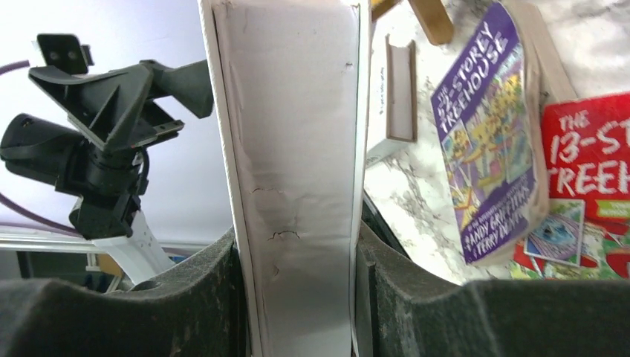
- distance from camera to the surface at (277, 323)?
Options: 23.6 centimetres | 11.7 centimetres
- 11.7 centimetres
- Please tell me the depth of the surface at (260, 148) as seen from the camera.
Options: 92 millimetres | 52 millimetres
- 92 millimetres
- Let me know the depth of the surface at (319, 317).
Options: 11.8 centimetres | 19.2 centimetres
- 11.8 centimetres
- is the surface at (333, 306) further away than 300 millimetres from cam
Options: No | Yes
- No
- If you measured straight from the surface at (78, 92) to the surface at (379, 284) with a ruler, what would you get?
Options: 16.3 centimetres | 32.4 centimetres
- 32.4 centimetres
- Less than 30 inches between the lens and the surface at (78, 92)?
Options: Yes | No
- Yes
